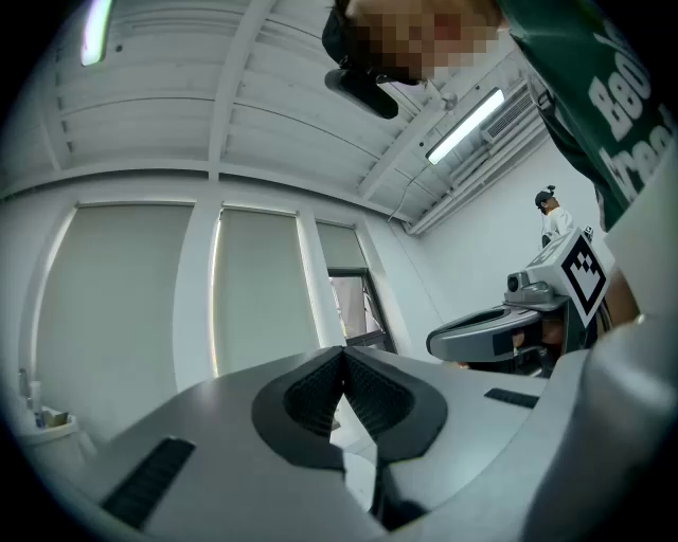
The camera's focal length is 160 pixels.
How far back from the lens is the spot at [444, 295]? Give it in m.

2.23

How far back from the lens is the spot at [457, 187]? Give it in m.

1.84

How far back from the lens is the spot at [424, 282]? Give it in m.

2.08

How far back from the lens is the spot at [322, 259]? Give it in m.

1.35

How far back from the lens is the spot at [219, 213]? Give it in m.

1.15

